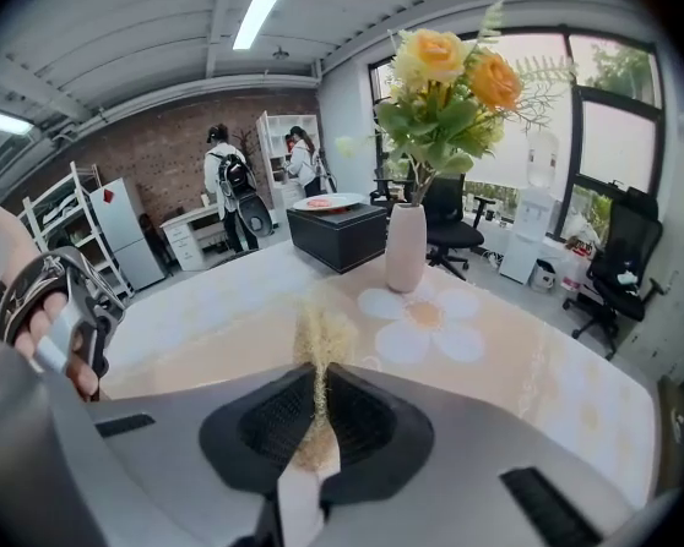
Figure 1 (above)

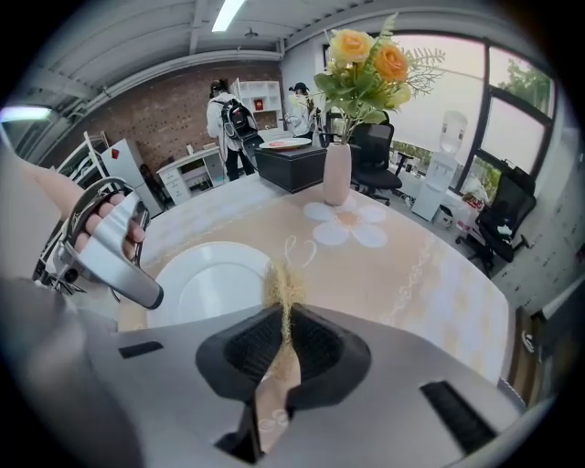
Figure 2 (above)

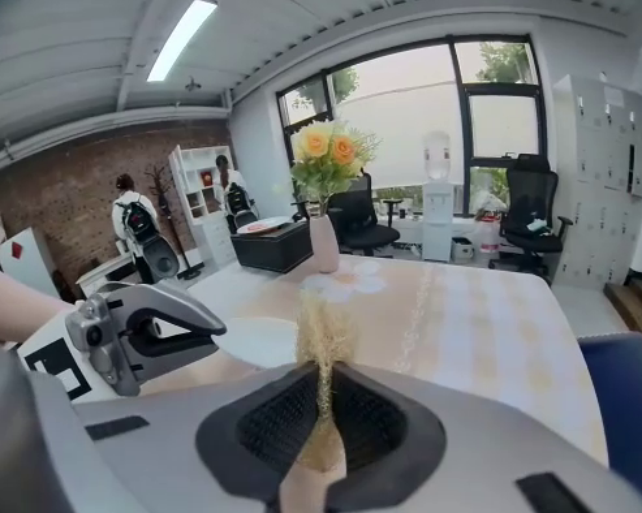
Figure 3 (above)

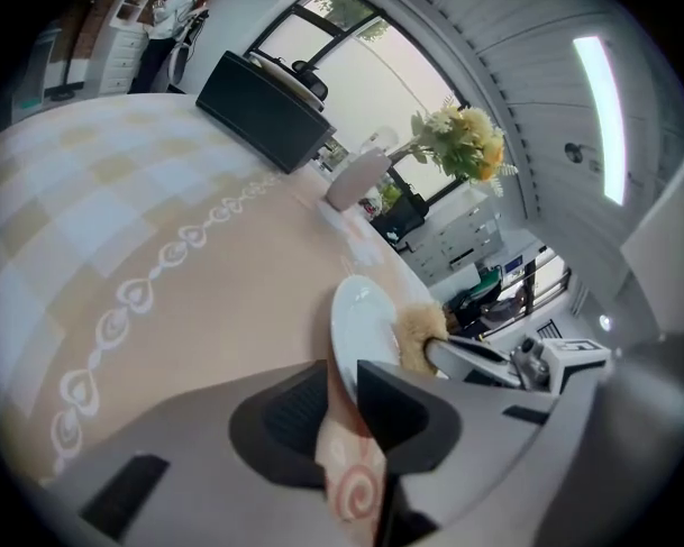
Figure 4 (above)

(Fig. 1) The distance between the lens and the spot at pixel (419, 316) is 0.23 meters.
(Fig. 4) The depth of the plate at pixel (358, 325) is 0.15 meters.
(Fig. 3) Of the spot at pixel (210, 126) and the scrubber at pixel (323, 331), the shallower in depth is the scrubber at pixel (323, 331).
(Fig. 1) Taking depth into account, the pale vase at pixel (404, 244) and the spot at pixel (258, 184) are 3.10 meters apart.
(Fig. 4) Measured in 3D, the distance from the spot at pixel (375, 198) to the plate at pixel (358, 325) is 2.49 meters.
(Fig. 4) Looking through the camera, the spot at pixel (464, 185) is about 2.06 meters away.
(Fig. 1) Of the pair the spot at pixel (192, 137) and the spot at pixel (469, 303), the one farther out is the spot at pixel (192, 137).
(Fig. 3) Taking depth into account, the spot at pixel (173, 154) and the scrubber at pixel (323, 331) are 3.39 meters apart.
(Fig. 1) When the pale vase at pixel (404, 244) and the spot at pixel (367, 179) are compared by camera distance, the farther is the spot at pixel (367, 179).
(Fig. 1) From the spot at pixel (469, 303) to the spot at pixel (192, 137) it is 3.41 meters.
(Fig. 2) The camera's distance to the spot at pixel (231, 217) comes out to 0.30 meters.
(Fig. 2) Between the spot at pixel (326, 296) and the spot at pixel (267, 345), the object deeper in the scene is the spot at pixel (326, 296).
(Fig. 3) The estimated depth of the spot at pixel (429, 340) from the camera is 0.22 meters.
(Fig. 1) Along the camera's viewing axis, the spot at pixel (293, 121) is 2.44 meters out.
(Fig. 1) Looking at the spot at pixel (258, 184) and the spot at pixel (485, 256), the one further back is the spot at pixel (258, 184).
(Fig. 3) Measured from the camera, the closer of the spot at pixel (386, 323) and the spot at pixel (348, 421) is the spot at pixel (348, 421).
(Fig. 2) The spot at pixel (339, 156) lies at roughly 0.22 meters from the camera.
